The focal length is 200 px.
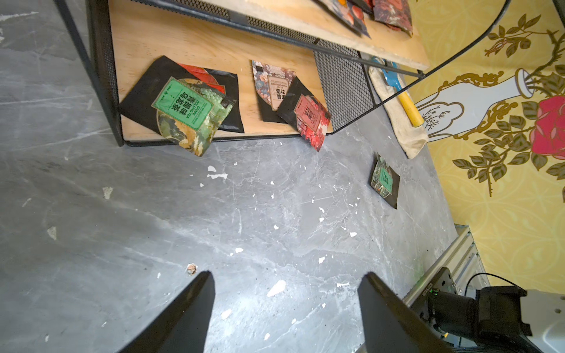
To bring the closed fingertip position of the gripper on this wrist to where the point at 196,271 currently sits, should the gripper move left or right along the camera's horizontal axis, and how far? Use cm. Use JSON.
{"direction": "left", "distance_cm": 9.1}

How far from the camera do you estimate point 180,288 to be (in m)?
0.194

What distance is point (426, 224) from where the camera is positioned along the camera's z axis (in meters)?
0.461

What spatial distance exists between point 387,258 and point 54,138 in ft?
1.537

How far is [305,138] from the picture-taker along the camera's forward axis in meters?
0.302

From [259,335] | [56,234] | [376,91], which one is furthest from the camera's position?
[376,91]

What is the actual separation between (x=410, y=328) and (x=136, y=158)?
0.791ft

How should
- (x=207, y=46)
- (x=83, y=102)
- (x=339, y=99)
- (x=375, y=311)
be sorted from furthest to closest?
1. (x=339, y=99)
2. (x=207, y=46)
3. (x=83, y=102)
4. (x=375, y=311)

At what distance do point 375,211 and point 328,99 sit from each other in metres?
0.215

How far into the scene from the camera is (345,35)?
0.141m

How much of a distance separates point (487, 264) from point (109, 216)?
856 mm

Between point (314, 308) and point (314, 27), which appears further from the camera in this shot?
point (314, 308)

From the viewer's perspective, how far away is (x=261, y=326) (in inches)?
8.81

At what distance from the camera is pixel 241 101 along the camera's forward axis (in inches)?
10.30

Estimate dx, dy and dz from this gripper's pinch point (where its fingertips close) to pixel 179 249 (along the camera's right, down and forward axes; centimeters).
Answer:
(-10.6, 2.4, 10.6)

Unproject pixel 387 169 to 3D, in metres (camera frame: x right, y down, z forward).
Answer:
(0.220, -0.004, 0.420)

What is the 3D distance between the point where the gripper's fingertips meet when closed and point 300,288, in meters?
0.190

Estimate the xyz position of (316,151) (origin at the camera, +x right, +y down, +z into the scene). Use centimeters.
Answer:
(5.5, -3.2, 33.0)

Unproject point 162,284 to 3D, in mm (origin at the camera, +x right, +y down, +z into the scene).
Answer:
(-116, 100, 187)

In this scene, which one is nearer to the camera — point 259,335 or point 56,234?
point 56,234

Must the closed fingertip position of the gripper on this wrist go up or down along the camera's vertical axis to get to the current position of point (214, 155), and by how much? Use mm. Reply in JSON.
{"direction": "up", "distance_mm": 69}

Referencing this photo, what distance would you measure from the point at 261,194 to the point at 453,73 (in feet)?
2.112

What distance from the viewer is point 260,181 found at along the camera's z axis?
26.5cm

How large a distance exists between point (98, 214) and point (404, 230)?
1.586 feet

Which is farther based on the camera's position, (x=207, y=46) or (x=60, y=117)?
(x=207, y=46)

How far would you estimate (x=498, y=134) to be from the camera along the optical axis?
497mm

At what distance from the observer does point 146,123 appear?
0.195 m
